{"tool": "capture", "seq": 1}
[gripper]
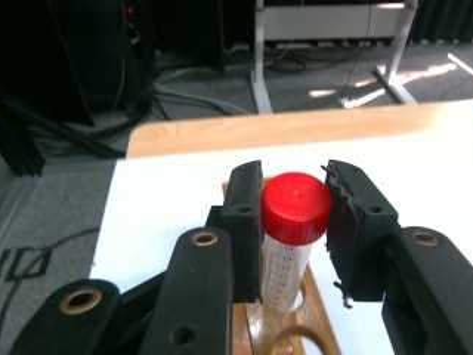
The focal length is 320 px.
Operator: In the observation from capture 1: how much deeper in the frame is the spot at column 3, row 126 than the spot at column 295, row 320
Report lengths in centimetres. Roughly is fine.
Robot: 99 centimetres
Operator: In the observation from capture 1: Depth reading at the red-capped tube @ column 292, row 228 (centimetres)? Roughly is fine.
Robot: 9 centimetres
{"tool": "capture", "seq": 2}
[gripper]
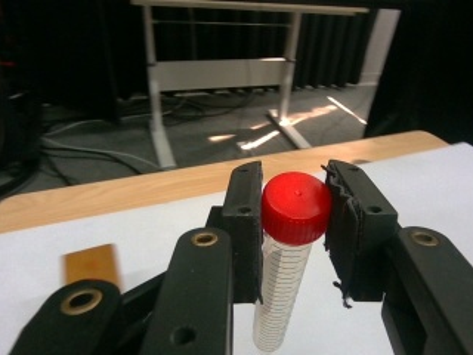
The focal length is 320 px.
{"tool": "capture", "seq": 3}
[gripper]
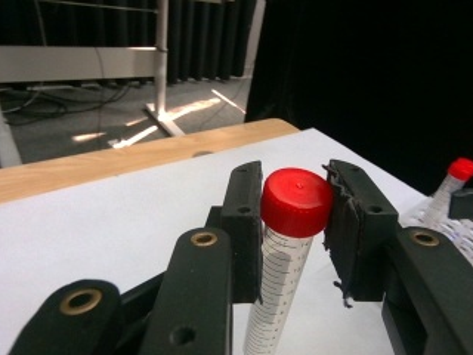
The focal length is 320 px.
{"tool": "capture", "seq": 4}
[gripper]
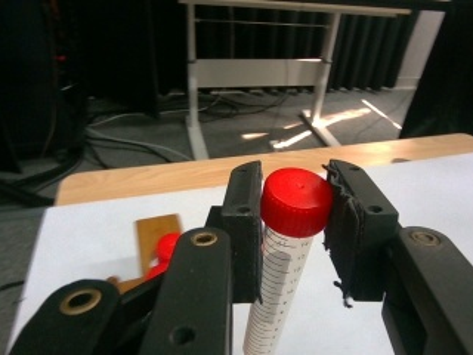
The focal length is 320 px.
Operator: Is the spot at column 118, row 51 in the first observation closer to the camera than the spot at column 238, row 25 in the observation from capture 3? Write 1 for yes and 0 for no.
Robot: 1
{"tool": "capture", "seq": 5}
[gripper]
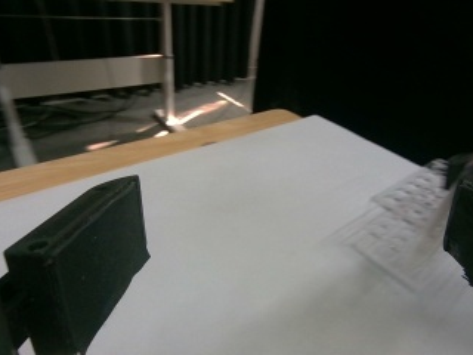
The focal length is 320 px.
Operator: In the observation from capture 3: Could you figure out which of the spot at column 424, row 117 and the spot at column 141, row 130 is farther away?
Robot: the spot at column 141, row 130
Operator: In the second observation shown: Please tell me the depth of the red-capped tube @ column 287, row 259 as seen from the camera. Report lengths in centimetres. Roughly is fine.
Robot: 10 centimetres
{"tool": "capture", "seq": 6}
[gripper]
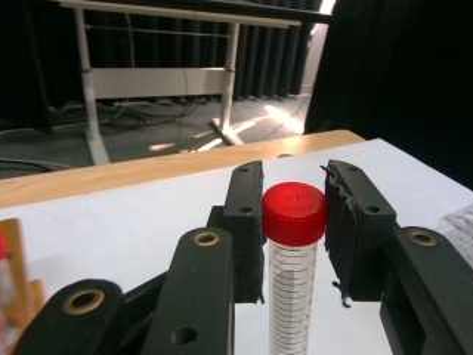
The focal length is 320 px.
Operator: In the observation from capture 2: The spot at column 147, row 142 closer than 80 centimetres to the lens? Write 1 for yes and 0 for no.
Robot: 0
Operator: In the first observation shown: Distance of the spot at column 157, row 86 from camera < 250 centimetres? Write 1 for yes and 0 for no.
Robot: 1
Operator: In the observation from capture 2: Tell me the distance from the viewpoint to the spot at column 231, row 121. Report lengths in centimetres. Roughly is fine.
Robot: 196 centimetres
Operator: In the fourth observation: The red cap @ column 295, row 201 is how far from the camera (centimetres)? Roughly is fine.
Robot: 8 centimetres
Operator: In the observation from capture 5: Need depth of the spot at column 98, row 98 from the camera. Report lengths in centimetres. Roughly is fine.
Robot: 215 centimetres
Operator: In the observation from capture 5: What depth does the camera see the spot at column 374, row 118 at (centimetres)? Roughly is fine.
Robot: 119 centimetres
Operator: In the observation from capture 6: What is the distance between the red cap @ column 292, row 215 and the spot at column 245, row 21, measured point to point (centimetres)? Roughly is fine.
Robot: 137 centimetres
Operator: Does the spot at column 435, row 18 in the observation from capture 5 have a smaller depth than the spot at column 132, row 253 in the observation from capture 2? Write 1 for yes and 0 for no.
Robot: 0
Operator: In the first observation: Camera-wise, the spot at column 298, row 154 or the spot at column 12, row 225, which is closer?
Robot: the spot at column 298, row 154
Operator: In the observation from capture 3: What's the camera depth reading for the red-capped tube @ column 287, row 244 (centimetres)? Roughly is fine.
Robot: 9 centimetres
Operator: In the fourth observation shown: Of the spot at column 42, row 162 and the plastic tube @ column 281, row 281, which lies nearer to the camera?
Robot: the plastic tube @ column 281, row 281
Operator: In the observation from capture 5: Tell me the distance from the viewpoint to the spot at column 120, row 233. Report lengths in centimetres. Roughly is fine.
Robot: 8 centimetres
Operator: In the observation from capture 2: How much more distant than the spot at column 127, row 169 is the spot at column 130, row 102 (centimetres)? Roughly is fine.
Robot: 59 centimetres
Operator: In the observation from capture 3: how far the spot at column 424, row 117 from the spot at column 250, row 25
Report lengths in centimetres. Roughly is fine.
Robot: 187 centimetres
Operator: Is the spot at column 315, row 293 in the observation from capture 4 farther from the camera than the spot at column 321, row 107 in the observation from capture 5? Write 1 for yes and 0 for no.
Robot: 0
